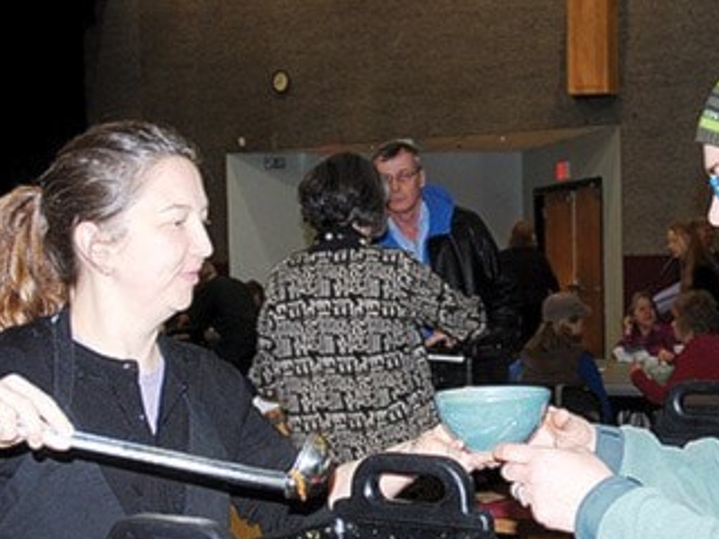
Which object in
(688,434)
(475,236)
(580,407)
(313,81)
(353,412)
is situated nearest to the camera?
(688,434)

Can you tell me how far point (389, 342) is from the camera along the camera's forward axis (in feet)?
10.5

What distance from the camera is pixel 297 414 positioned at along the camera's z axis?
3321 millimetres

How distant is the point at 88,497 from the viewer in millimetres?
1476

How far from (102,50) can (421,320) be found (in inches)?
391

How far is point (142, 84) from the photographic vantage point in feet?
40.3

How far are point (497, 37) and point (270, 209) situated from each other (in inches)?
123

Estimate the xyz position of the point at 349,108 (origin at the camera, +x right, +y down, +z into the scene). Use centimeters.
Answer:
(-7, -140, 1073)

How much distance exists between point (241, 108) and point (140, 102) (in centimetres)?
130

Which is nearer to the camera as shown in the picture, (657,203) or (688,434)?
(688,434)

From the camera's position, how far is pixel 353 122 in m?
10.7

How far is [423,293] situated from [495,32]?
6.85 m

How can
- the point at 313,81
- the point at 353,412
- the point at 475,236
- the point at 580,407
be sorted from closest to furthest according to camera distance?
1. the point at 353,412
2. the point at 475,236
3. the point at 580,407
4. the point at 313,81

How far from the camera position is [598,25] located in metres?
9.01

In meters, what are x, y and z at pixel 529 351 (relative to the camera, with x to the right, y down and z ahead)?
(0.75, 0.36, 5.24)

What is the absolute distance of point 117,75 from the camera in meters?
12.5

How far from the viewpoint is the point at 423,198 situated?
433cm

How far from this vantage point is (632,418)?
541 cm

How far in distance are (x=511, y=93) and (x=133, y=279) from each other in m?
8.39

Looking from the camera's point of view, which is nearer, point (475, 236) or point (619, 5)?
point (475, 236)

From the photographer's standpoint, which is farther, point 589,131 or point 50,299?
point 589,131

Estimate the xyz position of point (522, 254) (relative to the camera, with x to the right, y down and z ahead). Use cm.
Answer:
(102, -9, 744)

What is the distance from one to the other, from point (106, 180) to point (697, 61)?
25.5 feet
